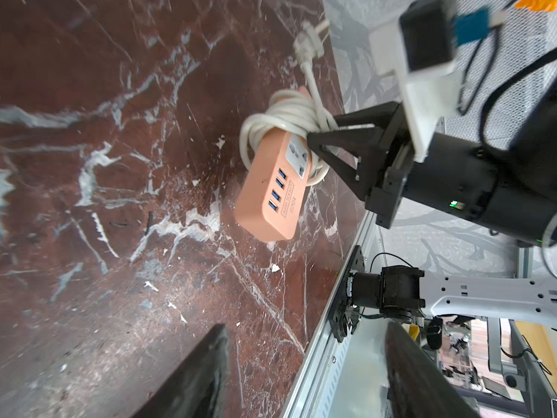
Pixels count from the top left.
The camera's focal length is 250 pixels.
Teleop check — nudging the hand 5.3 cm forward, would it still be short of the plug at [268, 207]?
yes
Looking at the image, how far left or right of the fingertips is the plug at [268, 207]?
3.2 cm left
